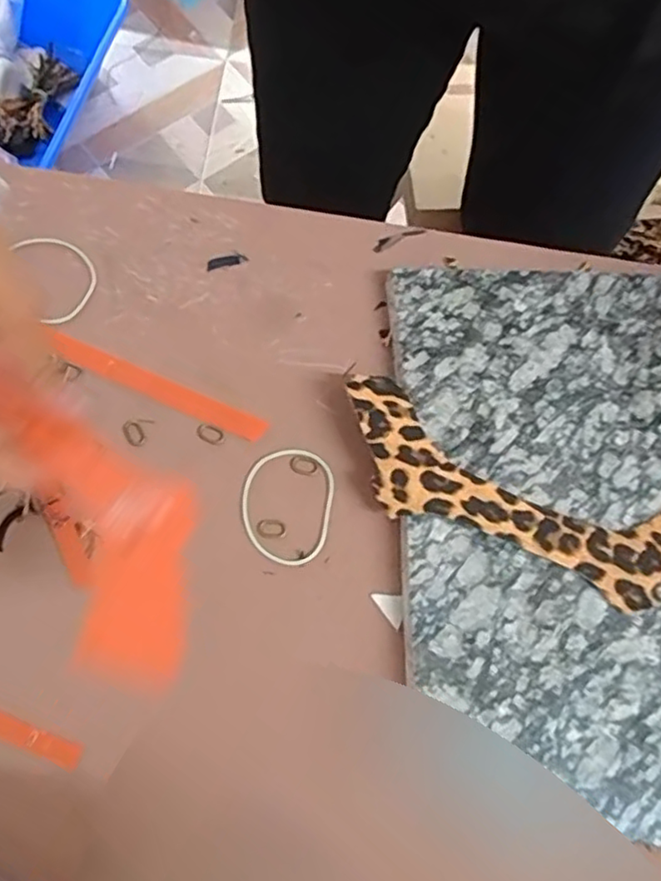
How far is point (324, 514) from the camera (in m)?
0.35
